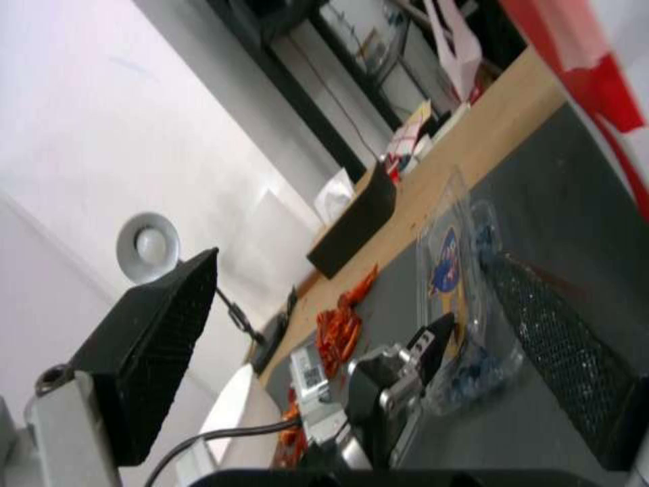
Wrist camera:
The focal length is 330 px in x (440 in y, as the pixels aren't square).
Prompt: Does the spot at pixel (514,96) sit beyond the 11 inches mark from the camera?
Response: Yes.

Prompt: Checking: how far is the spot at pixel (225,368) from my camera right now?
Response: 51.3 inches.

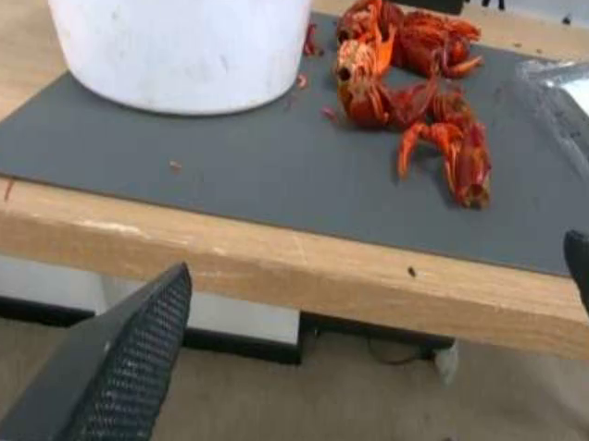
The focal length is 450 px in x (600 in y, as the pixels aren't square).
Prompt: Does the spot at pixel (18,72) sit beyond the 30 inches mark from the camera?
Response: No.

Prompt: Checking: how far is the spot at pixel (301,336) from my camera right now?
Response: 48.0 inches.

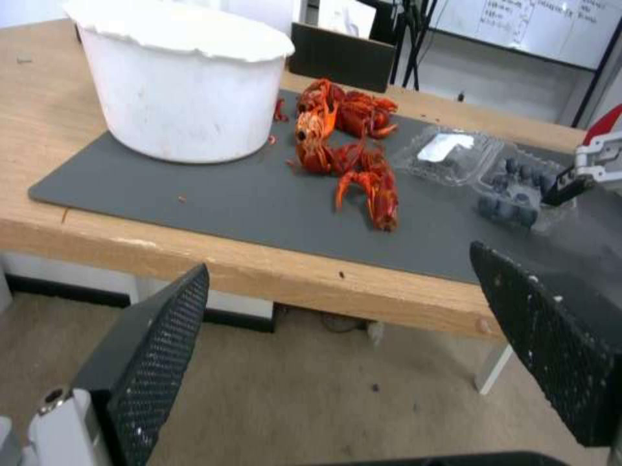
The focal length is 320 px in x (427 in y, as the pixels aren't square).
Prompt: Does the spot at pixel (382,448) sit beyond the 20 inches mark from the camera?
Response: Yes.

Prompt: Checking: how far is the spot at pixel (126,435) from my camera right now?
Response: 2.7 inches.

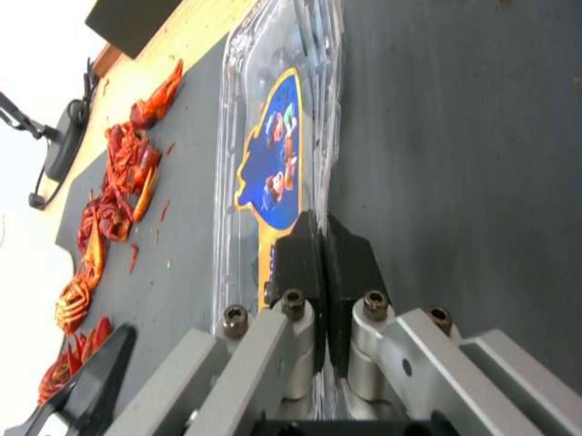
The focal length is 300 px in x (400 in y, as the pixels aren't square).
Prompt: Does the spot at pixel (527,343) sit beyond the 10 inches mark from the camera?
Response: No.

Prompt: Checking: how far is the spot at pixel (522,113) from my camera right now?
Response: 5.1 inches.

